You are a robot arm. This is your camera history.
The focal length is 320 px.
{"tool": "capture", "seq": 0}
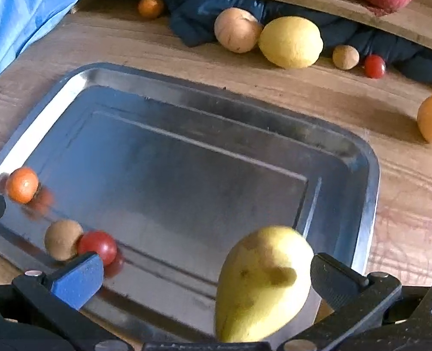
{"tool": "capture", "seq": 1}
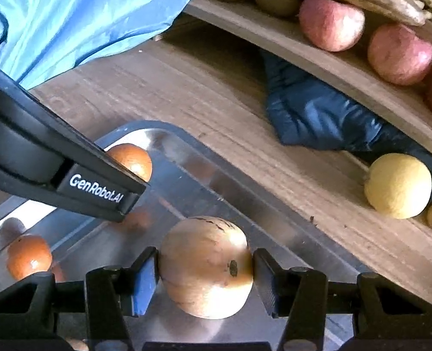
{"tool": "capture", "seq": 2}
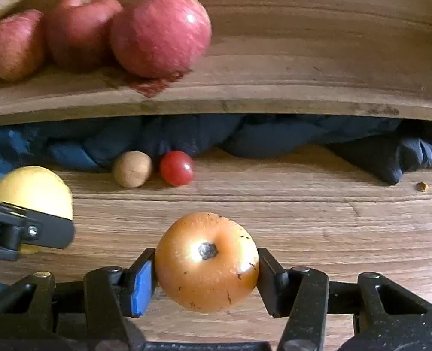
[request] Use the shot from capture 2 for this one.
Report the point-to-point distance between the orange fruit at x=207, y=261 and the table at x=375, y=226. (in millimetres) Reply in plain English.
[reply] It comes to 141 mm.
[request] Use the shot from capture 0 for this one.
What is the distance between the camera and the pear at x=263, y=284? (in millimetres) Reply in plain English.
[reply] 147 mm or so.
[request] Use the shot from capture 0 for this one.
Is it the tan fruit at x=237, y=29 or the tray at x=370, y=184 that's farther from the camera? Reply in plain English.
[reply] Probably the tan fruit.
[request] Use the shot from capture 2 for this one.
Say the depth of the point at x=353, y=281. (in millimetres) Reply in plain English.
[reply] That's 179 mm.
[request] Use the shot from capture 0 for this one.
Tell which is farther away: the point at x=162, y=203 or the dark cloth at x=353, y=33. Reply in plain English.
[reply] The dark cloth at x=353, y=33.
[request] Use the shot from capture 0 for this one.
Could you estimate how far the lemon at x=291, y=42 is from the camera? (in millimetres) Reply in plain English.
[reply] It's about 278 mm away.
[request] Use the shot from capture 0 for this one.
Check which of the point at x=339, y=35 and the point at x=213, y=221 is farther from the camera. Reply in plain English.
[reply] I think the point at x=339, y=35.
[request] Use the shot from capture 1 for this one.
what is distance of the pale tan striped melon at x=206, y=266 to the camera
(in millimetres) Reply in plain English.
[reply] Somewhere near 125 mm.
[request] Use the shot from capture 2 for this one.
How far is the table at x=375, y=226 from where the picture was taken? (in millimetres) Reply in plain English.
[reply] Roughly 203 mm from the viewpoint.
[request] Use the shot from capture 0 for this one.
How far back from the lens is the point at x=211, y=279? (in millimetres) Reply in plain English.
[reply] 204 mm.
